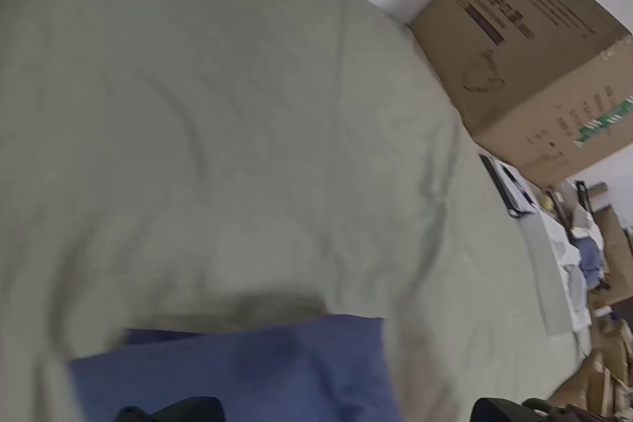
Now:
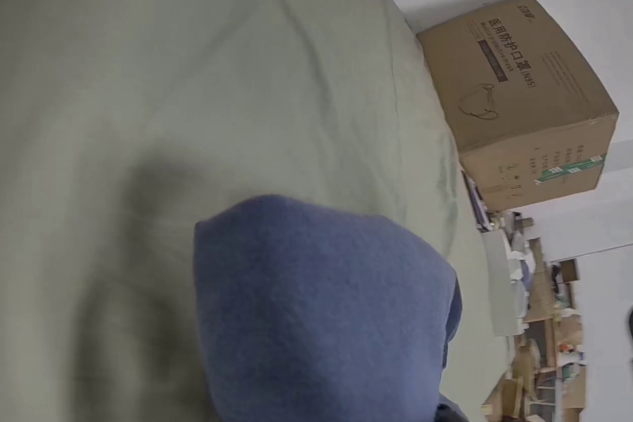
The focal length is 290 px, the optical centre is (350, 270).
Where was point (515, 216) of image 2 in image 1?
[579, 185]
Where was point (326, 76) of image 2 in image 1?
[211, 137]
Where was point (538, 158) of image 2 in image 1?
[566, 117]
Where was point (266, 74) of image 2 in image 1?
[134, 174]
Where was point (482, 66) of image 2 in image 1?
[476, 34]
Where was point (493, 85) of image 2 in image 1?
[491, 50]
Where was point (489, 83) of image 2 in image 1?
[486, 50]
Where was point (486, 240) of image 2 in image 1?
[525, 226]
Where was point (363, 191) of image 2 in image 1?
[254, 237]
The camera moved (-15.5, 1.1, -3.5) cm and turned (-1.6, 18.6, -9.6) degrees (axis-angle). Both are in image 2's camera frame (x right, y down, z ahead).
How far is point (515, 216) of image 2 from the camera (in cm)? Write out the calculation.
Match in image 1: (579, 185)
Lens distortion: too large to triangulate
Estimated depth ≈ 151.1 cm
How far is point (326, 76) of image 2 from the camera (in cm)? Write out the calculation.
Match in image 1: (211, 137)
Lens distortion: too large to triangulate
Estimated depth ≈ 21.6 cm
